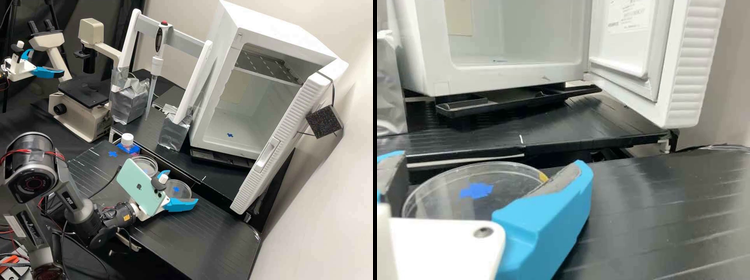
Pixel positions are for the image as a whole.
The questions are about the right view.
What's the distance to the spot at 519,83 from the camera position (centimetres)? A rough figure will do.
41
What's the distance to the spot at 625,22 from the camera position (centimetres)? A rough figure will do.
33
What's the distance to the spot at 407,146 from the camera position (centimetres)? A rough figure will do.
28
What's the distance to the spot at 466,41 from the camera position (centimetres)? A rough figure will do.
61
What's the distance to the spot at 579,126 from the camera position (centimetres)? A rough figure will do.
35
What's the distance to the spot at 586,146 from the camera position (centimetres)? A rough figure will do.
30
